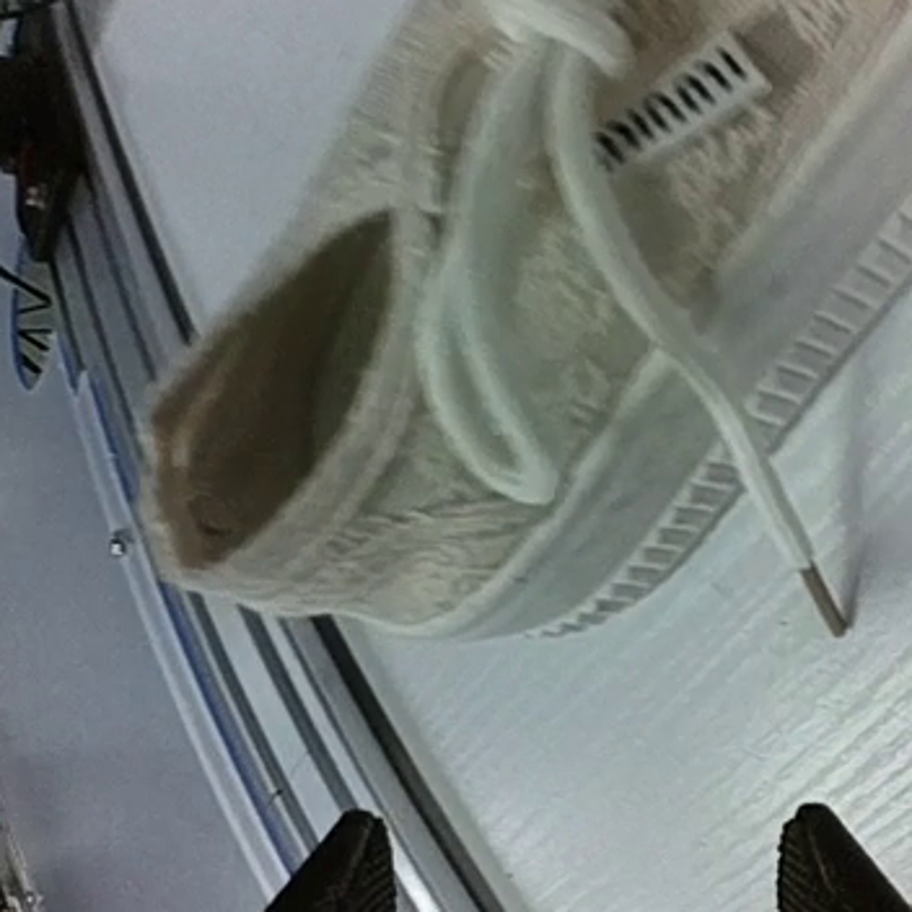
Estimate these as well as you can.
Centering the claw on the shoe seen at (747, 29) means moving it 17 millimetres to the right and 82 millimetres up.
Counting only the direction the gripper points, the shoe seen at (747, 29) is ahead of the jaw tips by 47 millimetres.
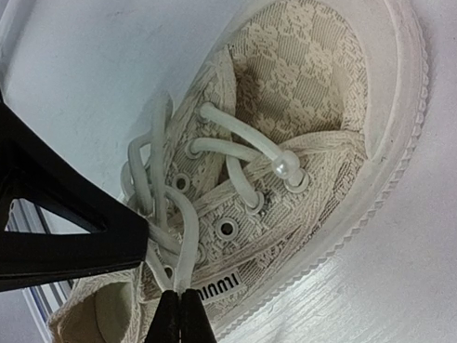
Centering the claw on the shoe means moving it 51 millimetres to the right and 64 millimetres up.
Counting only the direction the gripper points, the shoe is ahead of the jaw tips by 50 millimetres.
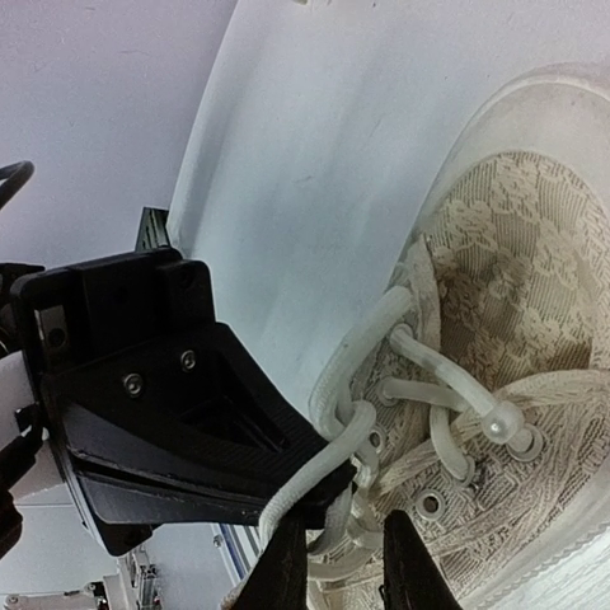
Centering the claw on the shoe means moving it 41 millimetres to the right and 26 millimetres up.
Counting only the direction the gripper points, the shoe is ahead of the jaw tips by 7 millimetres.
